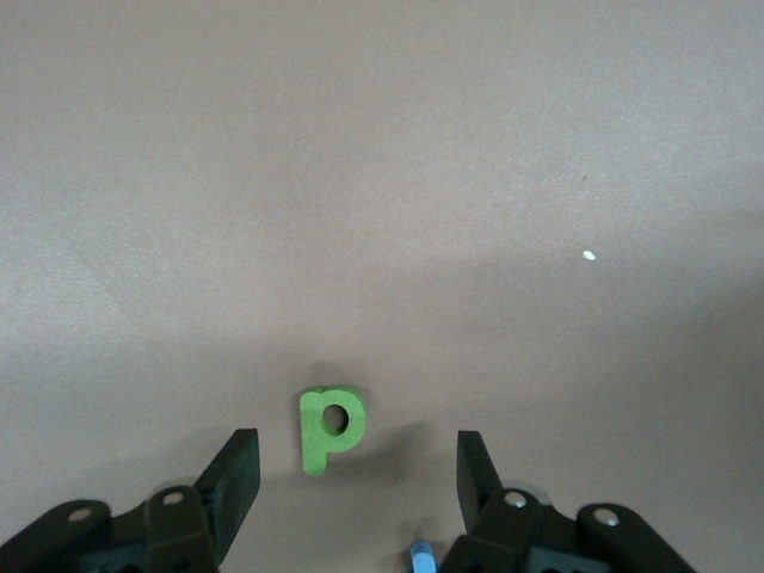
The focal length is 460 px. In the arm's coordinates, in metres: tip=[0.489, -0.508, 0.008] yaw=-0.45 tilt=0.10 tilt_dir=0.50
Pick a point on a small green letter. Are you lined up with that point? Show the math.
Small green letter: pixel (322, 441)
Going straight down, the gripper lands at: (356, 449)
Gap right in the image ~ -0.012 m
Gap up in the image ~ 0.006 m
Image right, in the arm's axes = (cos(yaw), sin(yaw)) = (cos(-0.45), sin(-0.45)) = (0.900, -0.435)
Image up, in the arm's axes = (-sin(yaw), cos(yaw)) = (0.435, 0.900)
Move = gap right * image right + gap up * image up = -0.012 * (0.900, -0.435) + 0.006 * (0.435, 0.900) = (-0.008, 0.011) m
Target = tip + move = (0.489, -0.508) + (-0.008, 0.011) = (0.481, -0.497) m
Distance to move = sqrt((-0.008)**2 + 0.011**2) = 0.014 m
Lined up (within 0.02 m)? 0.014 < 0.02, so yes
